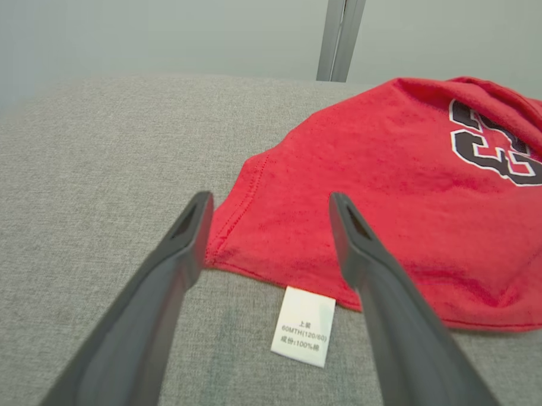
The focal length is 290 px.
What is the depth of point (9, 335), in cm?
13.5
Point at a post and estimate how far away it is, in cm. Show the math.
Pixel: (339, 34)
Opposite edges: (324, 28), (357, 33)
Apparent size = sqrt((357 - 324)^2 + (33 - 28)^2) = 33 px
Physical size ≈ 7.3 cm
Distance from the camera = focal length * physical size / apparent size = 290 * 7.3 / 33 = 64.2 cm
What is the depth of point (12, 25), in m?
0.64
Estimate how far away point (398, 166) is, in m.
0.20
